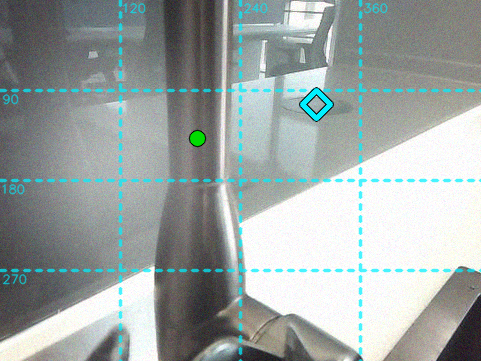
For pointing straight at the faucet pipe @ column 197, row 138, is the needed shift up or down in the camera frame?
up
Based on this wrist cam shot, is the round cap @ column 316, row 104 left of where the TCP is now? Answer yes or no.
No.
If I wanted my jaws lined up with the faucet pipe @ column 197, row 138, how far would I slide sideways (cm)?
1.0 to the left
